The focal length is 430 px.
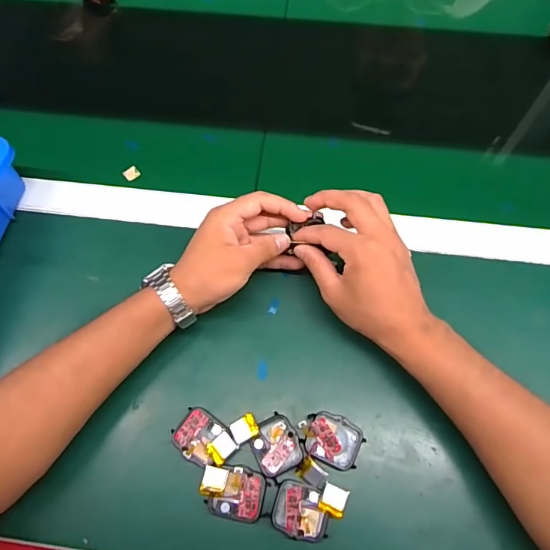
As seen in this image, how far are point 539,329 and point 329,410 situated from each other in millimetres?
214

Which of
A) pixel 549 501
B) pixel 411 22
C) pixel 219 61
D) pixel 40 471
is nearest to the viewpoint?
pixel 549 501

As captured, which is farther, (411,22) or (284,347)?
(411,22)

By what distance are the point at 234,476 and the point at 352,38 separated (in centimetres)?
98.4

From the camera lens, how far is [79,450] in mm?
357

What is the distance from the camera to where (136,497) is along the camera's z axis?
348 millimetres

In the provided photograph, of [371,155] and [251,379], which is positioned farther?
[371,155]

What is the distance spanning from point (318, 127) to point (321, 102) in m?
0.062

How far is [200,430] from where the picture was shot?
1.195 feet

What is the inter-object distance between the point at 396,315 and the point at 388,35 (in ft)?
2.822

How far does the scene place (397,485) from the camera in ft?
1.154

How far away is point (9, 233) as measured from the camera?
0.449 meters

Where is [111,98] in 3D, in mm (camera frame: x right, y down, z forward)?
(-419, -451, 1095)

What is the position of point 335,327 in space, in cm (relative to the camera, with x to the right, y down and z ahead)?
(5.6, 4.9, 39.8)

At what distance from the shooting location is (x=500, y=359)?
40.4 cm

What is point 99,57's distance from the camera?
3.356 feet

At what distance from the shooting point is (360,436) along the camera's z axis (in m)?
0.359

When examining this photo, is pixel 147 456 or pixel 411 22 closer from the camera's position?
pixel 147 456

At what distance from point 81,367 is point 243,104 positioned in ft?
3.218

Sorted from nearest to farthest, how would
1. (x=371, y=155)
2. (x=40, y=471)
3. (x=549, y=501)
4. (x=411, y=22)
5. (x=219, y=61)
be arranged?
1. (x=549, y=501)
2. (x=40, y=471)
3. (x=371, y=155)
4. (x=411, y=22)
5. (x=219, y=61)

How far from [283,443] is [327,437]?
3.7 centimetres

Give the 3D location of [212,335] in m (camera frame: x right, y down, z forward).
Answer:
(-0.058, 0.056, 0.398)

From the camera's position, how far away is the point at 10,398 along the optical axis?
12.41 inches
